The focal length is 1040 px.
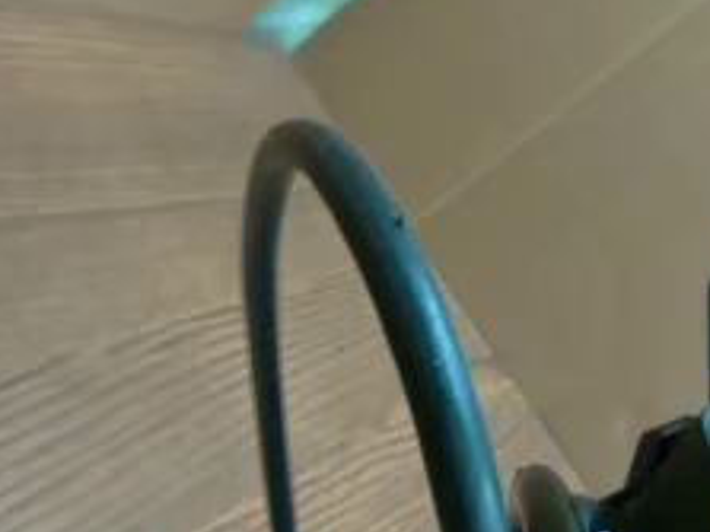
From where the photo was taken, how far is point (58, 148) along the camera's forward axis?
0.702m

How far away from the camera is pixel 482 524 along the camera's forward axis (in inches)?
3.11

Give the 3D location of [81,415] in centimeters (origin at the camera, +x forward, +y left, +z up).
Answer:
(57.3, 14.0, -7.9)

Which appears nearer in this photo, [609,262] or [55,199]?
[55,199]

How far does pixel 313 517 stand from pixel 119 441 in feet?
0.454

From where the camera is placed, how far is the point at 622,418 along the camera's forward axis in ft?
3.139

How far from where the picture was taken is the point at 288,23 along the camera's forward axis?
1044mm

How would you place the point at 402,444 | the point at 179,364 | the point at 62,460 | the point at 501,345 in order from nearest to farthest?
the point at 62,460 < the point at 179,364 < the point at 402,444 < the point at 501,345

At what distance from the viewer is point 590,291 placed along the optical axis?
95.9 centimetres

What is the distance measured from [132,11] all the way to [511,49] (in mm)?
332

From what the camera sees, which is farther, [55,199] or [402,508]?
[402,508]

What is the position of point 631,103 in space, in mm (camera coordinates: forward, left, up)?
(924, -252, 148)

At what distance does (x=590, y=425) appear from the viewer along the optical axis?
972 mm

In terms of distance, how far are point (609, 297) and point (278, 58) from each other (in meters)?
0.393

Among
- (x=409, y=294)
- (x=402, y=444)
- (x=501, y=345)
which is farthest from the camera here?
(x=501, y=345)

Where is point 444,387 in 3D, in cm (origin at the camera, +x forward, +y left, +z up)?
(8.2, -0.7, -1.0)

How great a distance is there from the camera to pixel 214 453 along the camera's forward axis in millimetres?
627

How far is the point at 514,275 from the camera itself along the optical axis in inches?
39.07

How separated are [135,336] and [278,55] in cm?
47.1

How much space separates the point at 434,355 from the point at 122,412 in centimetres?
53.3

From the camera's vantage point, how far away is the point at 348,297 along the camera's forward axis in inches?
33.83

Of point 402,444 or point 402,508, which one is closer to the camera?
point 402,508

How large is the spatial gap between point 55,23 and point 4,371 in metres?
0.320
